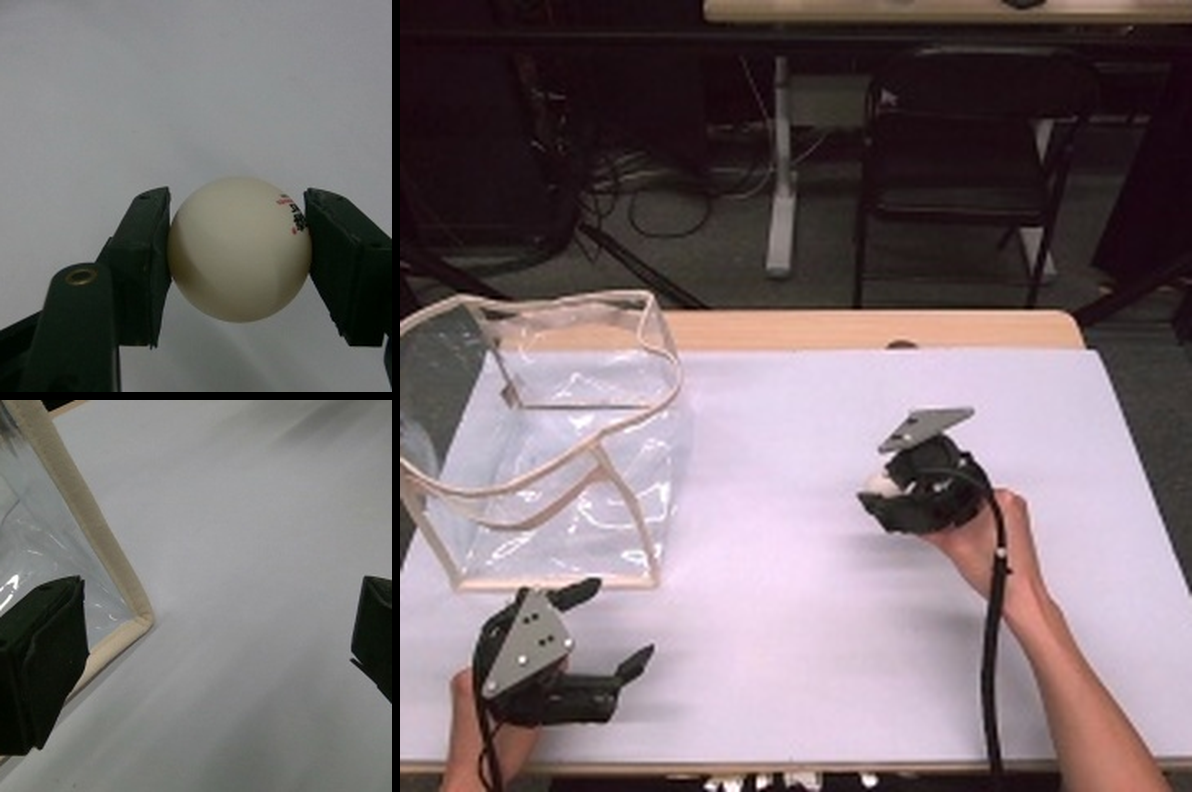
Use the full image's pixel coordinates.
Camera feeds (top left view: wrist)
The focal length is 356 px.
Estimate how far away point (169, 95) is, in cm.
20.8
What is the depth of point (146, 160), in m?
0.188
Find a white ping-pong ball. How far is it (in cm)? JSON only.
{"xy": [239, 247], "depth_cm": 8.4}
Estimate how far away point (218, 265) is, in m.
0.084
